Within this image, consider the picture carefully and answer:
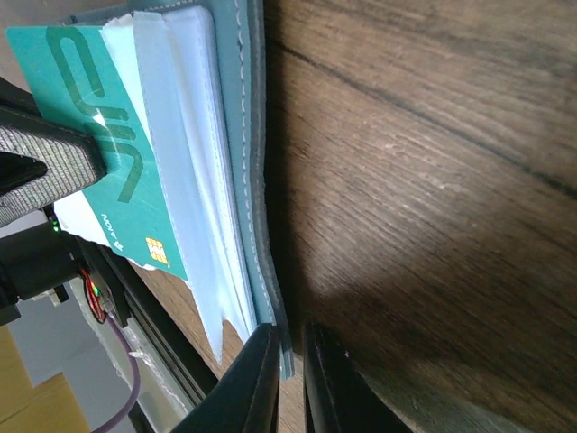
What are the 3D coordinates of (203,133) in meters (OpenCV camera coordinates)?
(-0.019, -0.019, 0.078)

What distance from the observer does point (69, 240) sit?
32.9 centimetres

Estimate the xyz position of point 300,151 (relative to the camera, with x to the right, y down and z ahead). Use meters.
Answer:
(0.003, -0.014, 0.073)

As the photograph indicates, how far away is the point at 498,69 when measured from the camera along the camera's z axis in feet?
0.138

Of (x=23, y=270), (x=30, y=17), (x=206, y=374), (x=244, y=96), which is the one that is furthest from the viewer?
(x=23, y=270)

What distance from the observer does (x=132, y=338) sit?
33.9cm

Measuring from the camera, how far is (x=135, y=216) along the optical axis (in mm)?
123

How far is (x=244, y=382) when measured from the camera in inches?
2.46

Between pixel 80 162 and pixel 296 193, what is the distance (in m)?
0.074

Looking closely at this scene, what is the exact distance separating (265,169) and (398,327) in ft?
0.151

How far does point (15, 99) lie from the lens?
0.110 m

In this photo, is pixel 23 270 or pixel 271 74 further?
pixel 23 270

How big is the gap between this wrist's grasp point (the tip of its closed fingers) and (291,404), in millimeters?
51

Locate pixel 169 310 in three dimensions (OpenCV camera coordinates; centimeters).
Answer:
(-7.0, 5.7, 21.1)

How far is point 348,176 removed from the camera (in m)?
0.066

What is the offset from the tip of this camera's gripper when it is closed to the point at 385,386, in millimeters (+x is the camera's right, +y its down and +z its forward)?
(22, 6, -12)

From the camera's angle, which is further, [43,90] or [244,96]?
[43,90]

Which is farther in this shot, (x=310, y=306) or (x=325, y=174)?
(x=310, y=306)

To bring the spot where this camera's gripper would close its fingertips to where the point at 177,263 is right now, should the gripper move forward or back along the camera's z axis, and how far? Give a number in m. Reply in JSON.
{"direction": "forward", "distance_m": 0.030}

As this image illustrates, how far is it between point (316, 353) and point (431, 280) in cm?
3.0

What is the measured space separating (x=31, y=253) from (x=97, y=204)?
0.808 ft

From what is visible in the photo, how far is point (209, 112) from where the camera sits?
0.074 metres

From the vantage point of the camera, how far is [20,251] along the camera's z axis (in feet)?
1.020

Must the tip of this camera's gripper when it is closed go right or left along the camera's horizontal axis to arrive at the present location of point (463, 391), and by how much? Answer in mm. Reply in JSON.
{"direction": "right", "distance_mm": 32}

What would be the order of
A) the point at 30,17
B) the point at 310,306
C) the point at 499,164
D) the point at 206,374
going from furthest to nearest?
the point at 206,374 → the point at 30,17 → the point at 310,306 → the point at 499,164

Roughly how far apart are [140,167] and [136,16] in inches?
1.85
